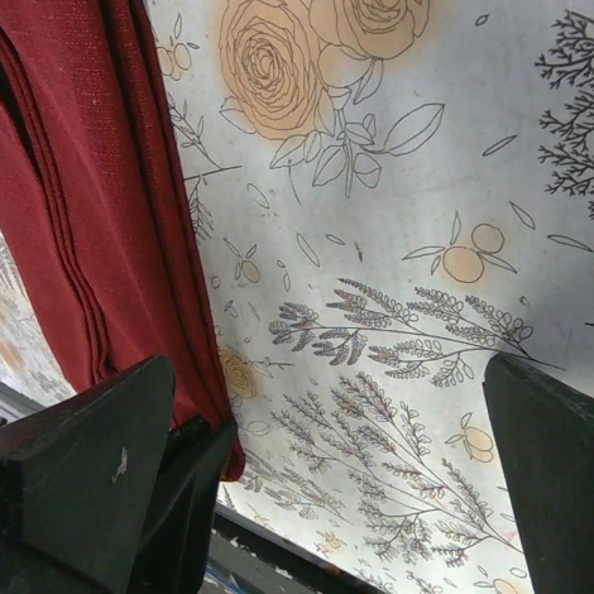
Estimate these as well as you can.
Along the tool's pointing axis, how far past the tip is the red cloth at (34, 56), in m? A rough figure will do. 0.11m ahead.
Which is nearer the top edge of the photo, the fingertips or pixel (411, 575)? The fingertips are closer to the top edge than pixel (411, 575).
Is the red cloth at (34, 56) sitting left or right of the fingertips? Pretty sure it's left.
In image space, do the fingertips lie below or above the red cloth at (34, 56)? In the frame, the fingertips are below the red cloth at (34, 56).
